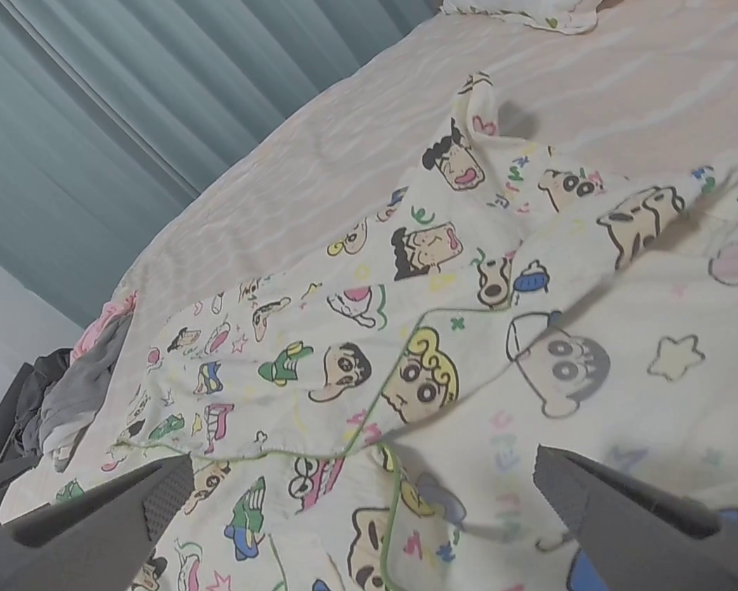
[request] What's the depth to the point at (118,567)? Measure in centimeters.
[reply] 5.4 centimeters.
[request] What's the depth to the point at (436,433)? Measure in centimeters.
[reply] 16.9 centimeters.
[request] What's the depth to the point at (270,171)? Measure in centimeters.
[reply] 78.1 centimeters.
